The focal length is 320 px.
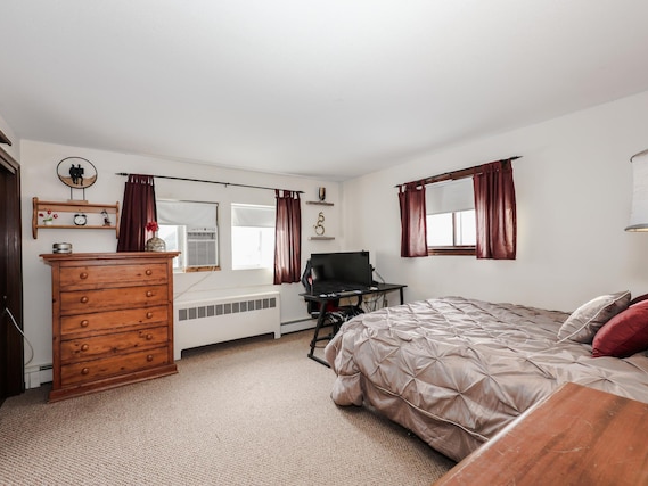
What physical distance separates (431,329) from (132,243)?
3.28 metres

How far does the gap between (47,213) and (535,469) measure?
4.25m

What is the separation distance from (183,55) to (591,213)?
10.8ft

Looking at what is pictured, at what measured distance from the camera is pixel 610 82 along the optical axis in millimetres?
2204

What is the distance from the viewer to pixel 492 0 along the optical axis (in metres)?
1.47

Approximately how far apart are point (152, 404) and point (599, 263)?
3.91m

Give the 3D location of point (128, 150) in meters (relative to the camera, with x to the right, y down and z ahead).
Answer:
(-2.17, -1.03, 3.63)

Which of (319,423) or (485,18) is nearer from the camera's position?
(485,18)

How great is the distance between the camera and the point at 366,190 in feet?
16.2

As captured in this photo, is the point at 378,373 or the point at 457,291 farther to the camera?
the point at 457,291

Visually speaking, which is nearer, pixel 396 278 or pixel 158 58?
pixel 158 58

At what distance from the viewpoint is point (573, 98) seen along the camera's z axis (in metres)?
2.45

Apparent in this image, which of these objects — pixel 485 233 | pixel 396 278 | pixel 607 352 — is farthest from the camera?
pixel 396 278

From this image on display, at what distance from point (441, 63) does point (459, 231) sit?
87.0 inches

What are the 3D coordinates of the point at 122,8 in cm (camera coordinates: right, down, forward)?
(-93, -109, 152)

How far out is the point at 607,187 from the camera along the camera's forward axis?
2.54 meters

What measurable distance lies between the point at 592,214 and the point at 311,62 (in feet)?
8.53

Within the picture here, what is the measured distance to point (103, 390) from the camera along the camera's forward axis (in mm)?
2948

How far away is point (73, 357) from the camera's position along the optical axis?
288cm

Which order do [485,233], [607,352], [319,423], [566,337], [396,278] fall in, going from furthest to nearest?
[396,278] > [485,233] > [319,423] > [566,337] > [607,352]

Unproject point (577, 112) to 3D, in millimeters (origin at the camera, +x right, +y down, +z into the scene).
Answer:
(2214, -1140, 2700)

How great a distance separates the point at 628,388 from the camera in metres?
1.27

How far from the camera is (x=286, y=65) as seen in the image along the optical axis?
1.99 m
